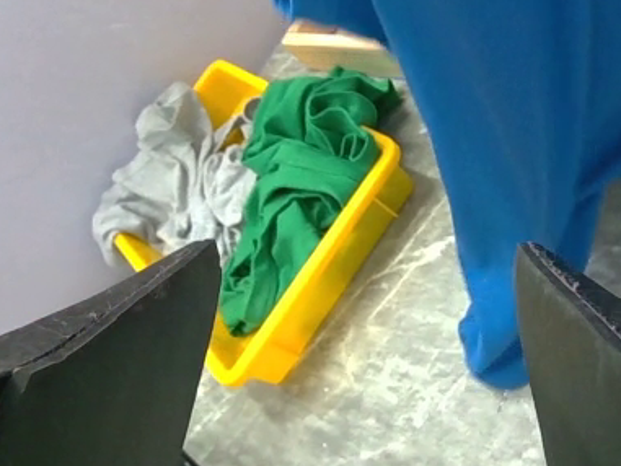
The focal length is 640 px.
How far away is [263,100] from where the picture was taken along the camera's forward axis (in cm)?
67.5

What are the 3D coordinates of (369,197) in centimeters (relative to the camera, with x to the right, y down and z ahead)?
(5.0, -2.9, 53.4)

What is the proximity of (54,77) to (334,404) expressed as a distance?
19.22 inches

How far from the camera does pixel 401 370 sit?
51.1 centimetres

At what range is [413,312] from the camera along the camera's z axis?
528 millimetres

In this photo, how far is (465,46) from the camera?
10.99 inches

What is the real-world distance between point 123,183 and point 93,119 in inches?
3.25

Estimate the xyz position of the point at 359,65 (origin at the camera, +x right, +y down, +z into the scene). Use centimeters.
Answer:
(5.3, -18.1, 68.3)

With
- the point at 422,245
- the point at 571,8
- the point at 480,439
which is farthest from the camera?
the point at 422,245

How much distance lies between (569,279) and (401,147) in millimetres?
516

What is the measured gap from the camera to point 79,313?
0.341ft

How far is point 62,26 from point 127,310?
0.721 meters

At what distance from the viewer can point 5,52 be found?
27.98 inches

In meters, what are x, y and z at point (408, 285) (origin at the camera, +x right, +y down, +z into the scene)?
(0.083, 0.044, 0.542)

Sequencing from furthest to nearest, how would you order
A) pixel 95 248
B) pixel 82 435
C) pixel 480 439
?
pixel 95 248 > pixel 480 439 > pixel 82 435

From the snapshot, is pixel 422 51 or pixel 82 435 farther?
pixel 422 51

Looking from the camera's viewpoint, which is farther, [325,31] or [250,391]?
[325,31]

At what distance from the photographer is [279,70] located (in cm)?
83.0

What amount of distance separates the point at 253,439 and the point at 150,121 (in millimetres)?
404

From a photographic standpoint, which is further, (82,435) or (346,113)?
(346,113)

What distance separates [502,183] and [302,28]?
18.93 inches

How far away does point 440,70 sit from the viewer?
0.280m

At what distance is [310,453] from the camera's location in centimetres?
53.7
